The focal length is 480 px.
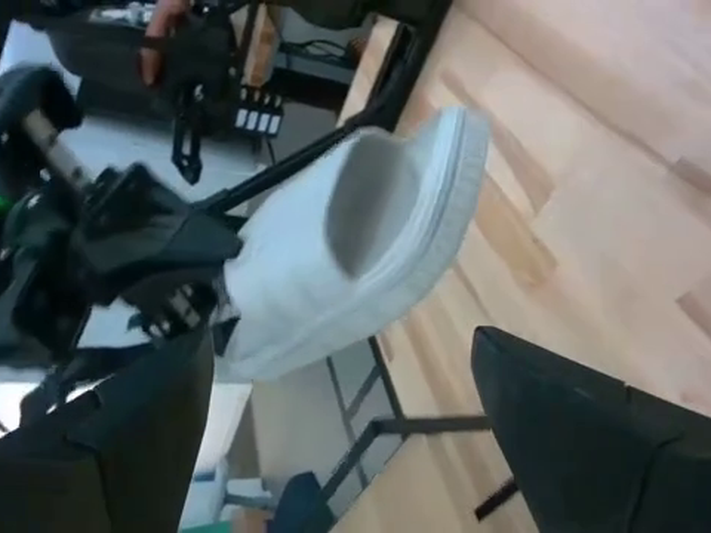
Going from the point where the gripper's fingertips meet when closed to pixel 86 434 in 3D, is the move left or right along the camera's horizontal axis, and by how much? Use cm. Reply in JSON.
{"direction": "left", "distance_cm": 3.3}

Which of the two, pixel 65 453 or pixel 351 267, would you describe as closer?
pixel 65 453

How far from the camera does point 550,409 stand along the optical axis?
0.273ft

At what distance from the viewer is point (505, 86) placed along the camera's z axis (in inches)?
18.64

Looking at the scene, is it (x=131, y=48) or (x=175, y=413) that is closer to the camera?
(x=175, y=413)

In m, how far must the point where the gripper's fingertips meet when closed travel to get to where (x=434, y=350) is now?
0.446

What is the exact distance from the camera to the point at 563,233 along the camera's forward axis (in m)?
0.399

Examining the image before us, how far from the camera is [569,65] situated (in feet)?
1.337

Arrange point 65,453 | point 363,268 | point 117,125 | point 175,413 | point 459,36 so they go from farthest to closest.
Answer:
point 117,125 → point 459,36 → point 363,268 → point 175,413 → point 65,453

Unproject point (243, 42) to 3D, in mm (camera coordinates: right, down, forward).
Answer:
(-400, -798, 1674)

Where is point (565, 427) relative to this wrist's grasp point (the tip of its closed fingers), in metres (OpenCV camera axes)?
(0.033, 0.008, -0.030)

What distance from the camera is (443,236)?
0.533ft

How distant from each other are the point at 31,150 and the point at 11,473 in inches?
8.53

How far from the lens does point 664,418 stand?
2.82 inches

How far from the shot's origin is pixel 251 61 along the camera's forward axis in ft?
5.266

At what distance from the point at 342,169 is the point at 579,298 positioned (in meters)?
0.266

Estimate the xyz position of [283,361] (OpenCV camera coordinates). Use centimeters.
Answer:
(-3.6, 4.7, 23.5)

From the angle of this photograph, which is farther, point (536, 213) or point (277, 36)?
point (277, 36)

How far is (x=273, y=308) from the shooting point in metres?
0.205

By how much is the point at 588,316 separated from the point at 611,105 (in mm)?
156

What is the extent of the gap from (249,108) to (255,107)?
0.076 ft

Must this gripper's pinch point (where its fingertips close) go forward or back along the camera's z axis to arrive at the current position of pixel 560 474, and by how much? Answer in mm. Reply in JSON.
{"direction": "back", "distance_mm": 29}

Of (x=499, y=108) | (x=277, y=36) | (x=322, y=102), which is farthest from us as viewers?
(x=322, y=102)

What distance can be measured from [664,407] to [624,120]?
0.344m

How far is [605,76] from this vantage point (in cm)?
37.7

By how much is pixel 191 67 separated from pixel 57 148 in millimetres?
1806

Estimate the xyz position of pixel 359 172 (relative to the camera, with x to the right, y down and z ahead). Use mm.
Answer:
(1, -37, 192)
